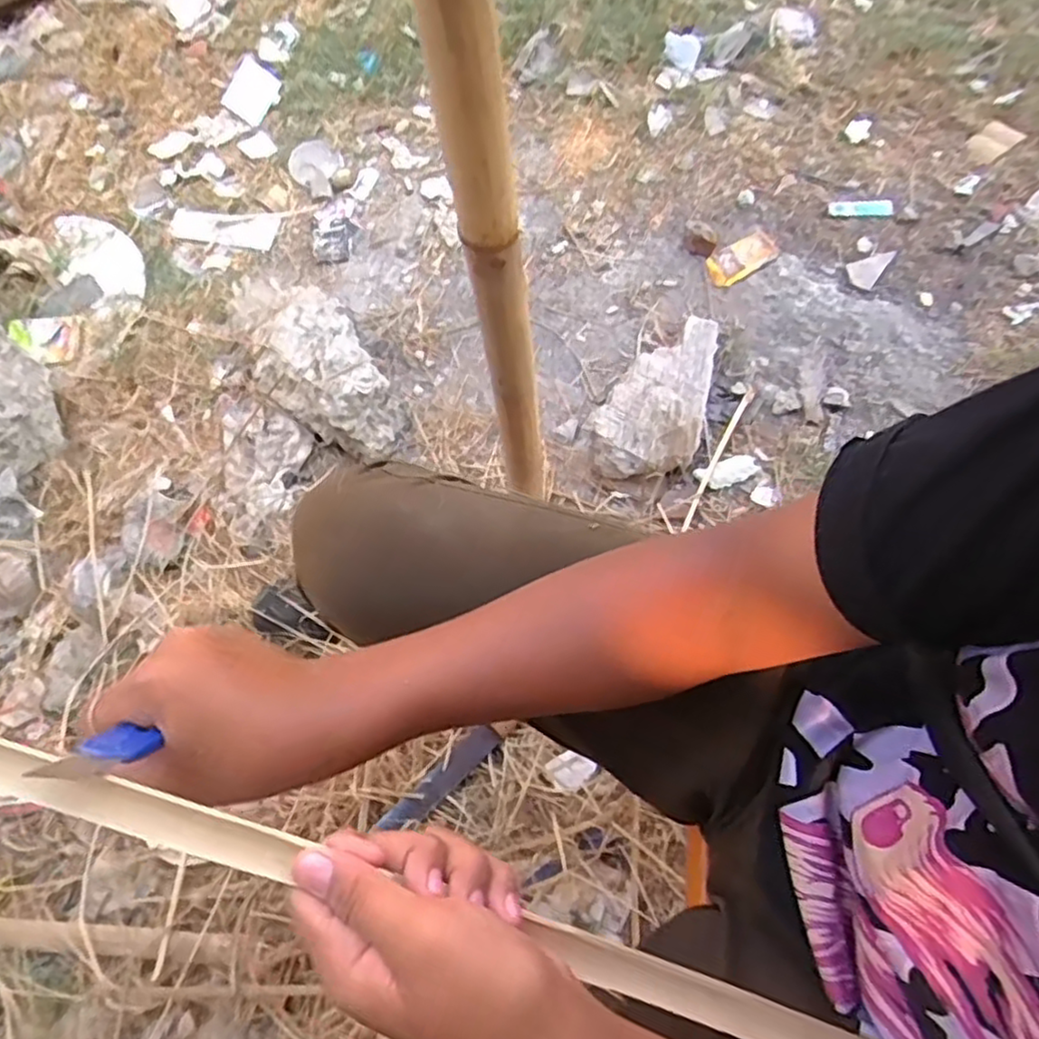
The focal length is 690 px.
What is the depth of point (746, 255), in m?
1.081
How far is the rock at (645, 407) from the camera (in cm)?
95.1
